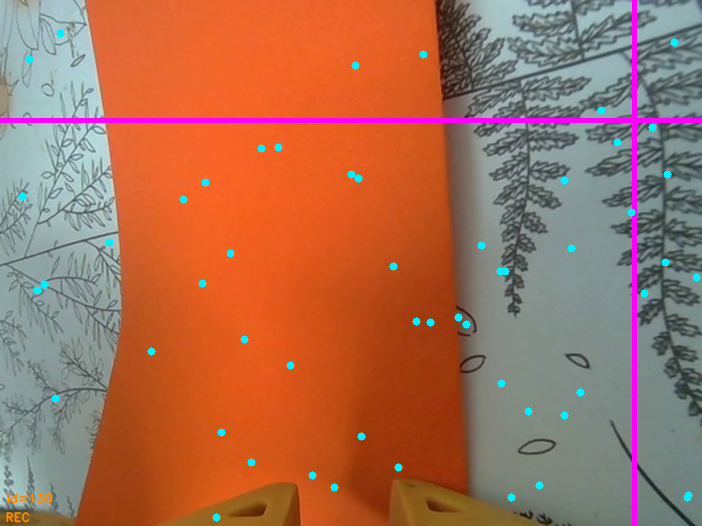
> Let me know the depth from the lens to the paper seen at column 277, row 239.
10.3 cm or so.
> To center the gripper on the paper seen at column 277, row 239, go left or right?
Left!
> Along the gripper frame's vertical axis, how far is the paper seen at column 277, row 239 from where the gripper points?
Roughly 4.0 cm up.
